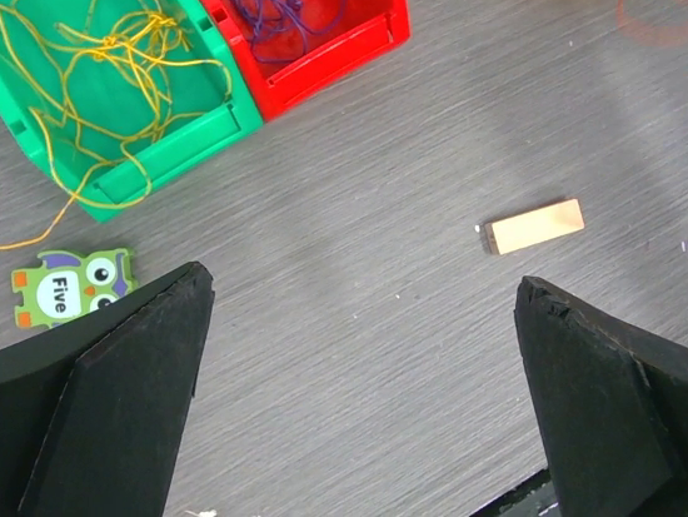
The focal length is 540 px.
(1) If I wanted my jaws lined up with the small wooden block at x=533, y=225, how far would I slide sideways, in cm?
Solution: right 12.6 cm
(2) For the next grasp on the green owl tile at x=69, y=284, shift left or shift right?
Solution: left
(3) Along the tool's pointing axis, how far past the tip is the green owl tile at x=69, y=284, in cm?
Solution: 10.3 cm
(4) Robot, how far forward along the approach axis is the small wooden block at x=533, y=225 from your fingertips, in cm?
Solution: 17.7 cm
